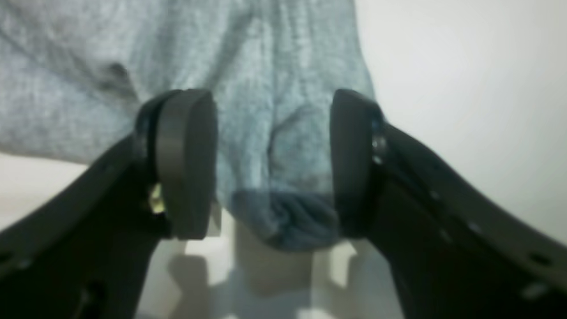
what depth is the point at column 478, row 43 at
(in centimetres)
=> Approx. 12.9 cm
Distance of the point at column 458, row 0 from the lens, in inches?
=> Approx. 5.0 in
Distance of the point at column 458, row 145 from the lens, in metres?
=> Approx. 0.134 m
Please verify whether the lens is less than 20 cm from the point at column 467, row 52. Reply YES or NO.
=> YES
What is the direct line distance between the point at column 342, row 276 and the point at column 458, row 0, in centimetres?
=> Approx. 11.5 cm
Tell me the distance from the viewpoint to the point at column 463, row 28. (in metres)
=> Approx. 0.128 m
